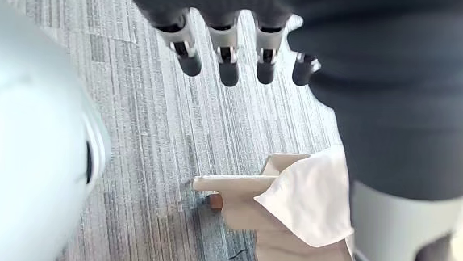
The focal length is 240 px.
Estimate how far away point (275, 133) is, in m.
0.964
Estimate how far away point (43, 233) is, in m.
0.105
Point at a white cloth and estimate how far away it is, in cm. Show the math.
Pixel: (308, 197)
Endpoints: (294, 163), (326, 244)
Apparent size = √((326 − 294)² + (244 − 163)²) = 87 px
Actual size ≈ 13.6 cm
Distance = focal length × actual size ÷ apparent size = 240 × 13.6 ÷ 87 = 37.5 cm
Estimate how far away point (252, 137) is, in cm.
87.9
